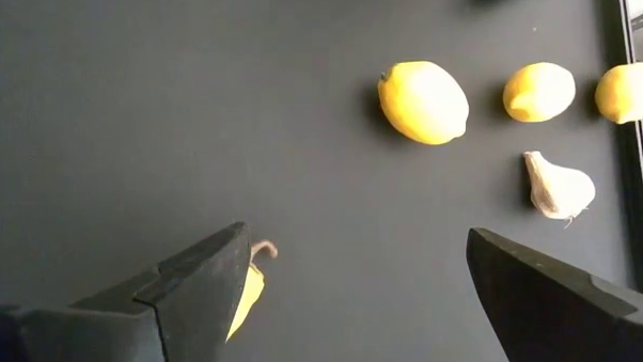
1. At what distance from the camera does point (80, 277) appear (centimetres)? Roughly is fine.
18cm
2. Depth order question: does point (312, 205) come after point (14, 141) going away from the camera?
Yes
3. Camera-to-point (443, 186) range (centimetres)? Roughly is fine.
28cm
